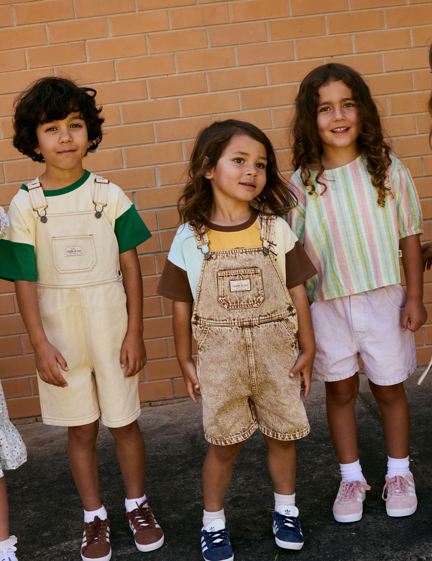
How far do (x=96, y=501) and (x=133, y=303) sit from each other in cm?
85

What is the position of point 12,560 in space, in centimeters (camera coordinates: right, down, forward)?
(-78, 108, 223)

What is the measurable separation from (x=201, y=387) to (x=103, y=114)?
80.9 inches

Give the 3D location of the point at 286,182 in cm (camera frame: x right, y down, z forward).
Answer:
(33, -46, 270)

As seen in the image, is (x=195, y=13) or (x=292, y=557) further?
(x=195, y=13)

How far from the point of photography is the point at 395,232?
244cm

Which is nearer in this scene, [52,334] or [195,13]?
[52,334]

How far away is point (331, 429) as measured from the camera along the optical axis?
254 cm

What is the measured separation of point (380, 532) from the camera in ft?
7.52

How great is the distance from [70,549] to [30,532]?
0.82 feet

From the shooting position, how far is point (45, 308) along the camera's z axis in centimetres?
235

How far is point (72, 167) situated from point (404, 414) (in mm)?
1758

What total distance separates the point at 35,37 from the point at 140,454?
256 centimetres

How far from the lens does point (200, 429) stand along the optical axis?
340cm

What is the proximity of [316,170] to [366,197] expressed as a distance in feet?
0.83

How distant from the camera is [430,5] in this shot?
361 centimetres

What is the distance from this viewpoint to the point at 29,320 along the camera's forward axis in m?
2.29

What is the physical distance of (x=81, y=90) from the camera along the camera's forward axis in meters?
2.47

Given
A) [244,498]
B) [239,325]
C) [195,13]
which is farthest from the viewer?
[195,13]

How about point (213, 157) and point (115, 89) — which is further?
point (115, 89)

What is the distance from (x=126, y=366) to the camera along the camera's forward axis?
242cm

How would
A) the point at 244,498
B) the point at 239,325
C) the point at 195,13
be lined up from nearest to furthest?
the point at 239,325, the point at 244,498, the point at 195,13

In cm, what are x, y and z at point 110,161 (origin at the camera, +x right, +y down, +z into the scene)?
(-66, -74, 360)
